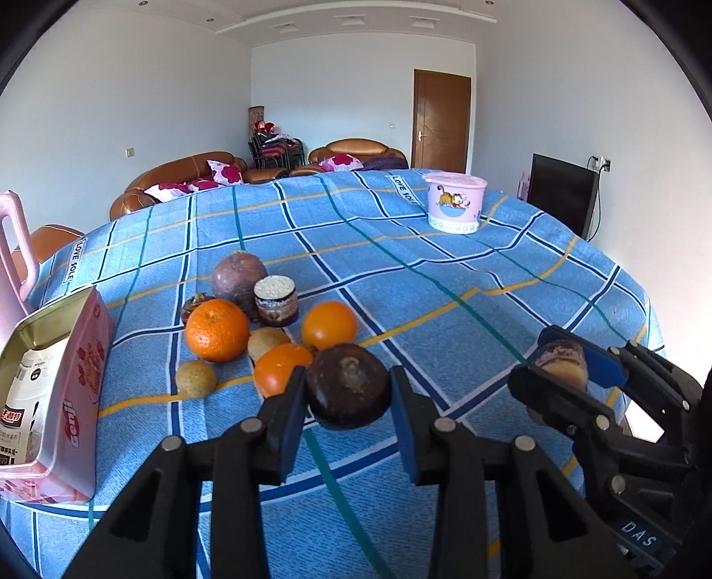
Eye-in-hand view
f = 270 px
**Question:** What is the direct line distance between the surface at (226, 375) and the surface at (338, 365)?
**Answer:** 0.3 feet

**Question:** What depth would a depth sensor at the camera report for the surface at (565, 199)?
**Answer:** 4.0 feet

**Question:** For this image, determine the depth of the surface at (277, 77).
**Answer:** 10.2 feet

**Question:** Guess how far the surface at (398, 148) is from the lens.
**Answer:** 11.9 feet

**Question:** the camera and the surface at (369, 165) less than 13 feet apart? Return a boolean.
**Answer:** true

**Question:** Please tell me whether the surface at (328, 139) or the surface at (226, 375) is farther from the camera.
**Answer:** the surface at (328, 139)

**Question:** Say how far the surface at (369, 165) is from the surface at (398, 148).
**Answer:** 3.0 feet

**Question:** How far does the surface at (338, 365) lie from the point of view of this shot?
**Answer:** 0.4 feet

